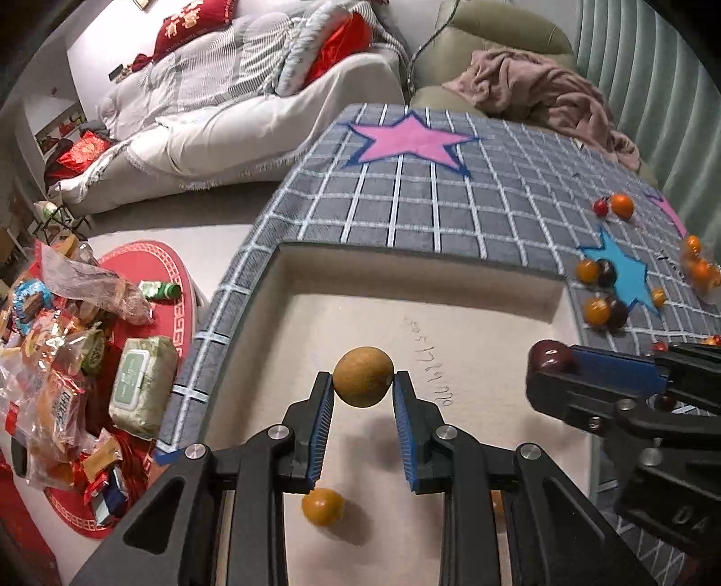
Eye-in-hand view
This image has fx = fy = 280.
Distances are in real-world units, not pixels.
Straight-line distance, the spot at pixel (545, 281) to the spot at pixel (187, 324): 513 millimeters.
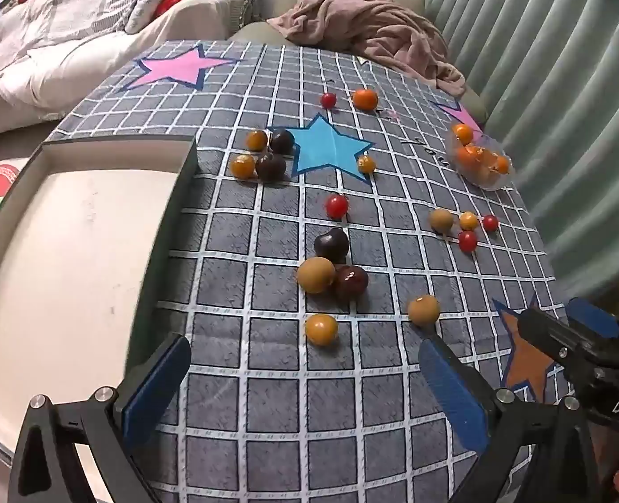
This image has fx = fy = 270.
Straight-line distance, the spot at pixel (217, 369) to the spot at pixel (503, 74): 1253 millimeters.
